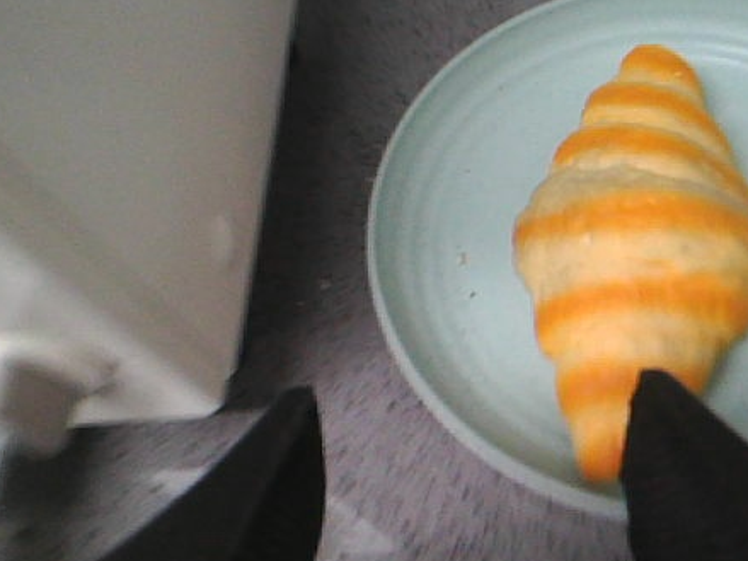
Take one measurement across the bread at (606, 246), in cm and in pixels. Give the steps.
Actual span ≈ 8.0 cm
Endpoints: (535, 191), (733, 345)
Span in the image = sqrt((733 - 535)^2 + (345 - 191)^2) = 251 px
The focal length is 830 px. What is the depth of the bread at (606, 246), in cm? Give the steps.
Distance from the camera = focal length * actual span / span in the image = 830 * 8.0 / 251 = 26.5 cm
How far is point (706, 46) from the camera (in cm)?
33.0
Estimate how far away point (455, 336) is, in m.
0.29
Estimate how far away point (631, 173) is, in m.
0.26
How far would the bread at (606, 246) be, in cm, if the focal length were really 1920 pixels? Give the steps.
Distance from the camera = focal length * actual span / span in the image = 1920 * 8.0 / 251 = 61.2 cm
